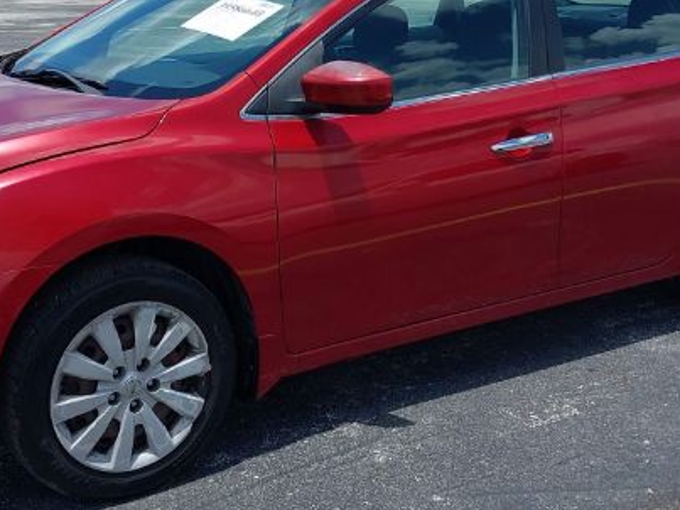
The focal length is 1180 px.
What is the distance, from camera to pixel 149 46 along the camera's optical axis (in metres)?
4.09

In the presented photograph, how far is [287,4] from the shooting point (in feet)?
12.9

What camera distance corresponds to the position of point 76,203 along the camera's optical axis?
318cm

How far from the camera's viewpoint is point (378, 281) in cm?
385

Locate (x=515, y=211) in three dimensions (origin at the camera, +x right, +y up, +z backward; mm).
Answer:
(607, 151, -4128)

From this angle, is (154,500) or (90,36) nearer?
(154,500)

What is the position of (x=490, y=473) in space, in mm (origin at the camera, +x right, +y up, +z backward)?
(455, -660, -3690)

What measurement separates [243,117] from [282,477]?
1093 mm

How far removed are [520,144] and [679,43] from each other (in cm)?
109

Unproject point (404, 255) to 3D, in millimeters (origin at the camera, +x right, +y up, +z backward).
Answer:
(208, -1, -3879)

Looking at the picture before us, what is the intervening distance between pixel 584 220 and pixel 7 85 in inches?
82.9

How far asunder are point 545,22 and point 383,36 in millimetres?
724

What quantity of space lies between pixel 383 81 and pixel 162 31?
105cm

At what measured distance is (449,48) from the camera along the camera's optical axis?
4.07m

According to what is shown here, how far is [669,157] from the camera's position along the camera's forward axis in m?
4.57

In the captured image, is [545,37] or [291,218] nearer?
[291,218]

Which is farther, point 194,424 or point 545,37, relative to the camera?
point 545,37

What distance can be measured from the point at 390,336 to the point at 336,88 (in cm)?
91

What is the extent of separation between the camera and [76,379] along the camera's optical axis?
3304 mm

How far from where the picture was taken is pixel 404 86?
3905mm

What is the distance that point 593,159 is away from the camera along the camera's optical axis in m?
4.31
